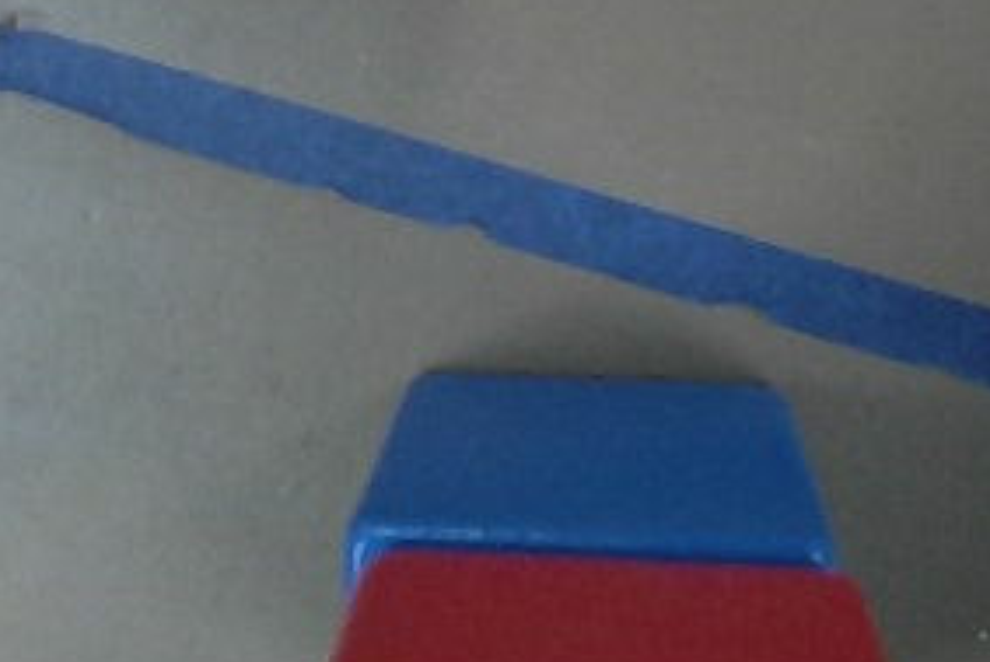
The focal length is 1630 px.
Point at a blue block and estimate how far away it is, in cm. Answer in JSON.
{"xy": [575, 467], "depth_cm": 17.9}
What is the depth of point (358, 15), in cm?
19.6
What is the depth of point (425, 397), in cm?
20.1
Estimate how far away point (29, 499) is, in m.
0.219
